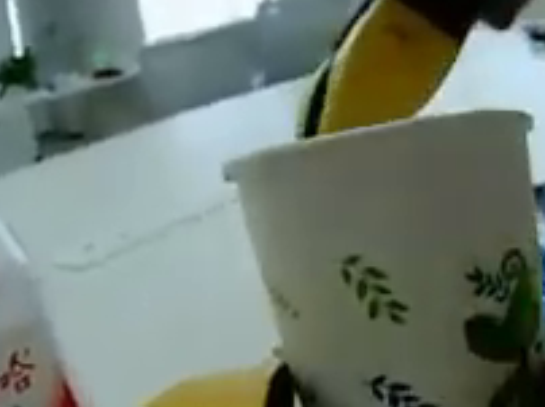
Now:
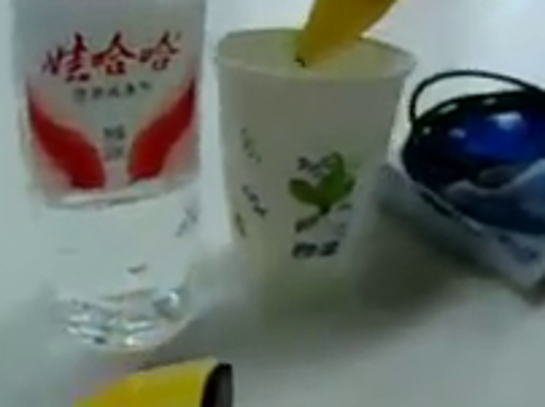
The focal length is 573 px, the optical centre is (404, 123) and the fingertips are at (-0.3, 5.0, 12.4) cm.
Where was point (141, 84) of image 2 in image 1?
out of view
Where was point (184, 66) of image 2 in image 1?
[48, 374]
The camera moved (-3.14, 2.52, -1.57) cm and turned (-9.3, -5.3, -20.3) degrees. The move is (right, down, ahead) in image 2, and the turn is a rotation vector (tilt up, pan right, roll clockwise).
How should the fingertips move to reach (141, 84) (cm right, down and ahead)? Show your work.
Match in image 1: out of view, so can't triangulate
Estimated depth ≈ 13.0 cm
Right of the camera ≈ -6.5 cm
Down from the camera ≈ -0.9 cm
Offset = (right, down, depth) − fingertips = (-6.5, -0.9, 13.0) − (-0.3, 5.0, 12.4) = (-6.2, -5.9, 0.6) cm
Between the fingers? no
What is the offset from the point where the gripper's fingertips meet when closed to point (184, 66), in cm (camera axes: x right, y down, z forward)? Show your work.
Match in image 1: (48, 374)
Lens distortion: too large to triangulate
Estimated depth ≈ 13.9 cm
Right of the camera ≈ -5.6 cm
Down from the camera ≈ -1.5 cm
Offset = (right, down, depth) − fingertips = (-5.6, -1.5, 13.9) − (-0.3, 5.0, 12.4) = (-5.3, -6.5, 1.5) cm
Between the fingers? no
